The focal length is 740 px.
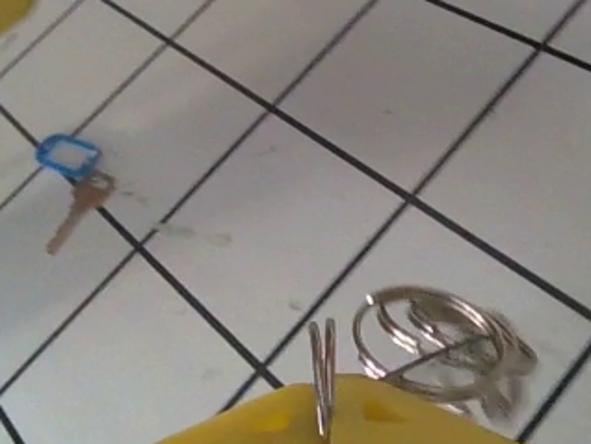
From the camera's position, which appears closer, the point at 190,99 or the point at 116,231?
the point at 116,231

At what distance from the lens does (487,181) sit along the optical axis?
325 millimetres

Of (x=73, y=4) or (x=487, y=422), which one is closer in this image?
(x=487, y=422)

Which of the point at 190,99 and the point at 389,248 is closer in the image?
the point at 389,248

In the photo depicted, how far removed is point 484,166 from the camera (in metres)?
0.329

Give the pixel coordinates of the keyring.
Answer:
(441, 340)

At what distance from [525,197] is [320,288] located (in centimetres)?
9.8

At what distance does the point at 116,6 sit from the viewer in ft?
1.595

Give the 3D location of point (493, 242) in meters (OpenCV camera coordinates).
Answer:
(0.084, 0.008, 0.311)

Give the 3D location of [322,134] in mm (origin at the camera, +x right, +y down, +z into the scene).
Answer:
(14, -45, 371)

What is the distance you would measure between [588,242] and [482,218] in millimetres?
44

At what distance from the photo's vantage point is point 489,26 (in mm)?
365

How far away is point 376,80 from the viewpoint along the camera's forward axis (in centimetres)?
37.5

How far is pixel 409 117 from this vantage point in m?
0.356

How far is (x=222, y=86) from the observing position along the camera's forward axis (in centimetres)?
41.2

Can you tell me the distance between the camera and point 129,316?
1.185ft

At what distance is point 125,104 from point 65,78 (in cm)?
6.0

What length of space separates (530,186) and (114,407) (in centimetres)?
20.9
